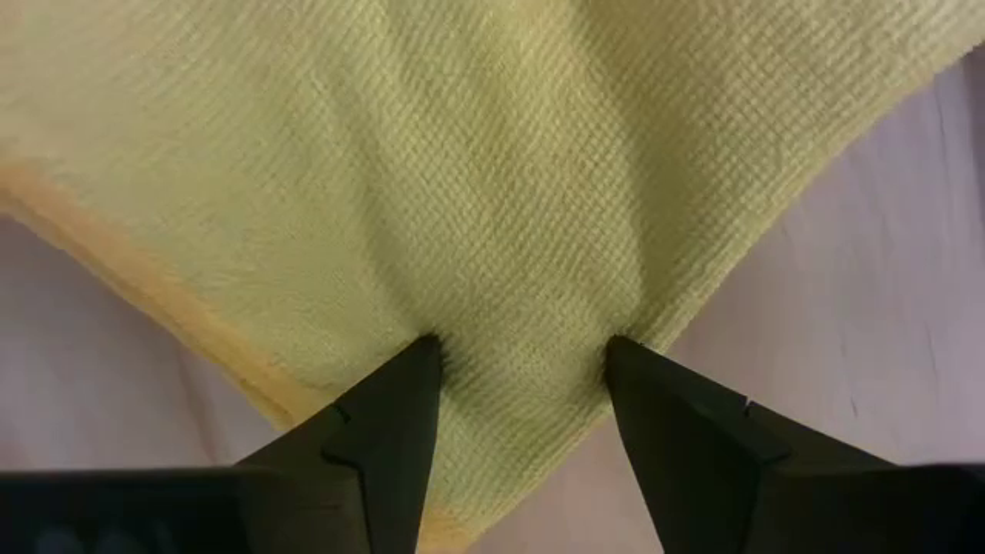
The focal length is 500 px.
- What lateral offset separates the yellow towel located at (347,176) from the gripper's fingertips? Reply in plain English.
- Roughly 3.9 centimeters to the left for the yellow towel.
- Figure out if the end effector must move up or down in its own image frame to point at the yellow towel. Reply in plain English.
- The gripper should go up.
